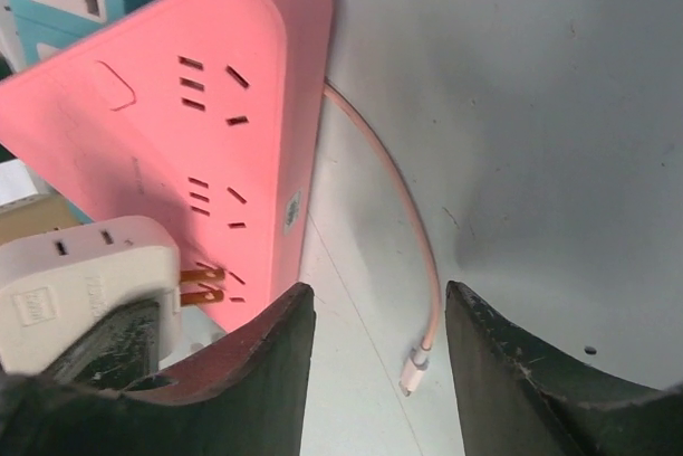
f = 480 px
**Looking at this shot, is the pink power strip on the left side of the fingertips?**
yes

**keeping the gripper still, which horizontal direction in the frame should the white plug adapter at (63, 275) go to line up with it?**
right

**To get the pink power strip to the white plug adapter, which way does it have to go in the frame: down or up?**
down

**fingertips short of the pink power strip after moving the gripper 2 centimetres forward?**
yes

